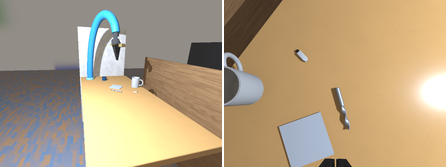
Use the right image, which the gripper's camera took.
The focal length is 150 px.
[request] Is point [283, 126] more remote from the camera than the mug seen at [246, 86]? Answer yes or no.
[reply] yes
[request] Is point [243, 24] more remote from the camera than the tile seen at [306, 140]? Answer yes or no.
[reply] yes
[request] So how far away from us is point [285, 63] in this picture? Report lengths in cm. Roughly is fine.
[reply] 36 cm, roughly.
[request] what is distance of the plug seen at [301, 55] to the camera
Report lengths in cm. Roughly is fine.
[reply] Roughly 35 cm.
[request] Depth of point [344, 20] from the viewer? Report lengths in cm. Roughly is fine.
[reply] It's about 37 cm away.
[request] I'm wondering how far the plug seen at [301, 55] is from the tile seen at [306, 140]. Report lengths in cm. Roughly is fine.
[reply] It comes to 20 cm.
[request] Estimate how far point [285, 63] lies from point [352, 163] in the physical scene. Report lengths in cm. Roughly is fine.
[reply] They're about 28 cm apart.
